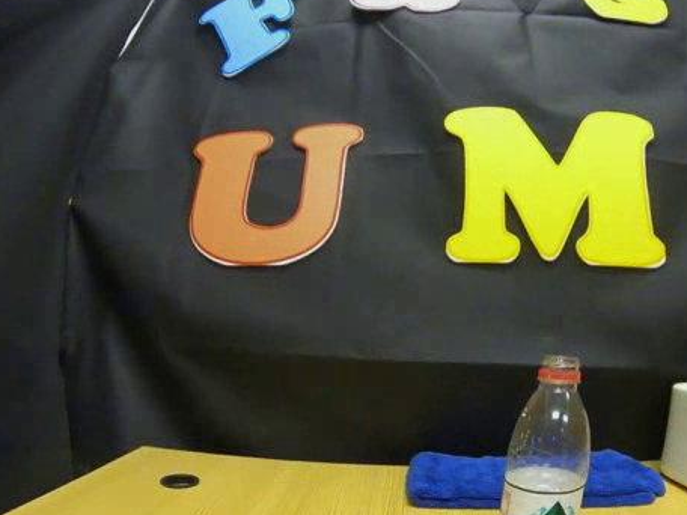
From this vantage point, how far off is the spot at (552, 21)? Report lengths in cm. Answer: 74.8
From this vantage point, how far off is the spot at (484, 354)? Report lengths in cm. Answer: 62.3
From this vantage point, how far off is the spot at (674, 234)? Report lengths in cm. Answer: 60.4
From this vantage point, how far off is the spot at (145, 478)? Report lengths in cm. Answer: 51.1
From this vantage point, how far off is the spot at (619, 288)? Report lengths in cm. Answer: 60.8
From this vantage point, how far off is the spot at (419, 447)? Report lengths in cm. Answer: 62.2
